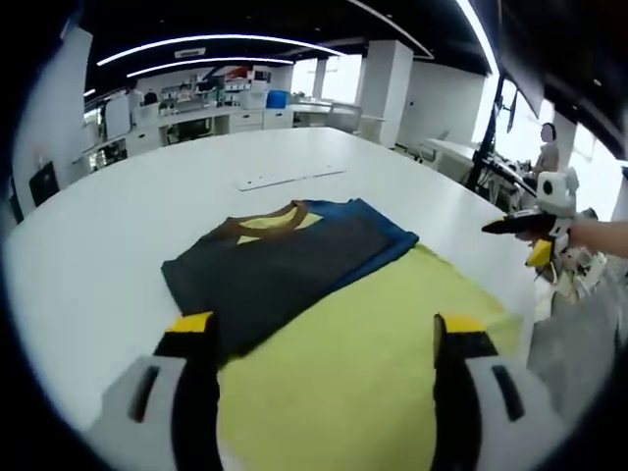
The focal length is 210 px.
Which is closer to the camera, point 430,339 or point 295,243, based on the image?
point 430,339

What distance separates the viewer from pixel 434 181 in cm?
63.1

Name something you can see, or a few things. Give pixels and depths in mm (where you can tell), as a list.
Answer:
- white table (119, 226)
- folded garment (285, 260): 256 mm
- person (547, 146)
- thin white strip (290, 179): 466 mm
- yellow template (373, 362): 166 mm

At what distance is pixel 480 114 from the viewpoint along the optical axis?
10.175 ft

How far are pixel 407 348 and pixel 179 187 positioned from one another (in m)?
0.52

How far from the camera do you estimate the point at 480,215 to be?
481mm

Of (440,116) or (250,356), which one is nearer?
(250,356)

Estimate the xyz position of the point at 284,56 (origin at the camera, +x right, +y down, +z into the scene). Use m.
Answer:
(-1.317, -5.823, 5.021)

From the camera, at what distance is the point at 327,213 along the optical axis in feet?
1.18

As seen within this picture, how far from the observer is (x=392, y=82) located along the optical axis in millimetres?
3403

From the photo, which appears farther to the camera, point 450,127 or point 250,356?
point 450,127

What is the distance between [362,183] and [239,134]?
25.19 inches

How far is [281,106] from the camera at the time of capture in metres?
2.28

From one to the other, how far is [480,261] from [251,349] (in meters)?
0.40

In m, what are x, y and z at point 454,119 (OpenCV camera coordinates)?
(3.088, -2.614, 3.628)

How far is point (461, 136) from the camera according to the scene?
3.68 m

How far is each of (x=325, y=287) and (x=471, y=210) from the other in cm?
52.0

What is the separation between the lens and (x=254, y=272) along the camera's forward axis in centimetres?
23.4
